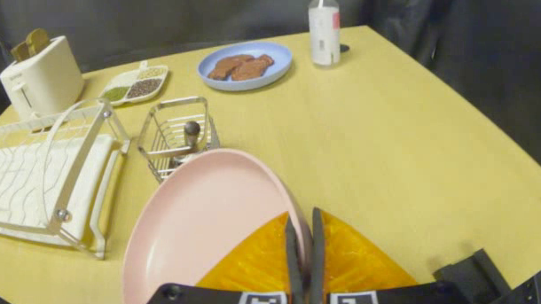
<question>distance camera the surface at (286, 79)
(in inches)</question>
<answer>22.9</answer>
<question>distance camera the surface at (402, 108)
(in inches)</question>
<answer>18.7</answer>
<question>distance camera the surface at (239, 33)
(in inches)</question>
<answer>33.6</answer>
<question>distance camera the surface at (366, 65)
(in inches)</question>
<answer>23.0</answer>
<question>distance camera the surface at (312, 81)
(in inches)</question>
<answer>22.2</answer>
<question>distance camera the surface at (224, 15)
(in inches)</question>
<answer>31.9</answer>
